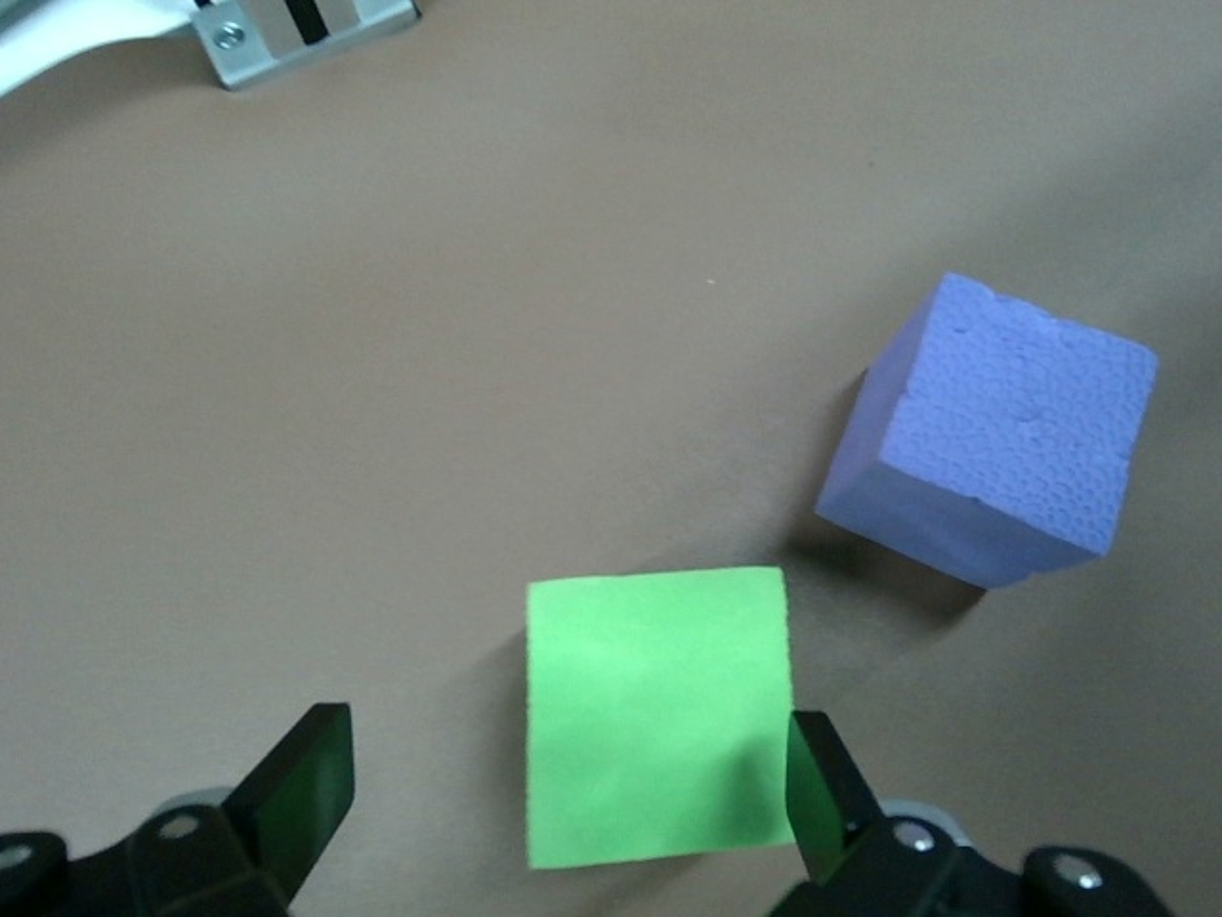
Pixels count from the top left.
Prompt: The arm must reach the green block at pixel column 659, row 688, starting from the purple block at pixel column 982, row 457; which direction across the image is that, left or right?
Response: Left

Prompt: Cropping steadily from the right border, which object starts losing pixels first: the purple block at pixel column 982, row 457 or the green block at pixel column 659, row 688?
Response: The purple block

